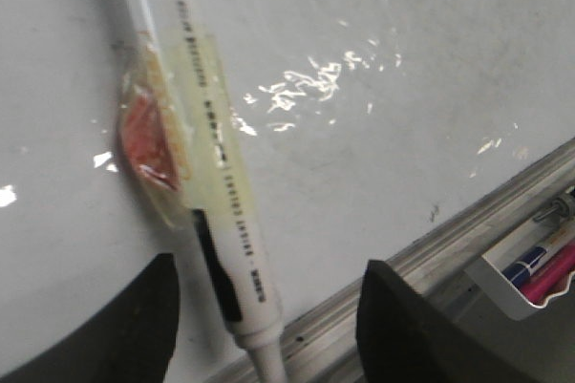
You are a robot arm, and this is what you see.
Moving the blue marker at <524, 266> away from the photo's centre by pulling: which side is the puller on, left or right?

Right

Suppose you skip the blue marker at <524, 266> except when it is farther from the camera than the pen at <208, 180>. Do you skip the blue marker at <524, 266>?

No

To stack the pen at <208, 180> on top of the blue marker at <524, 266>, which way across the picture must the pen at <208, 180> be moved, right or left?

Right

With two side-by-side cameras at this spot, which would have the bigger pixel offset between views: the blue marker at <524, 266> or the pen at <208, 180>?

The pen

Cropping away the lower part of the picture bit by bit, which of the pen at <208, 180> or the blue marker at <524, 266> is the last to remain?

The pen

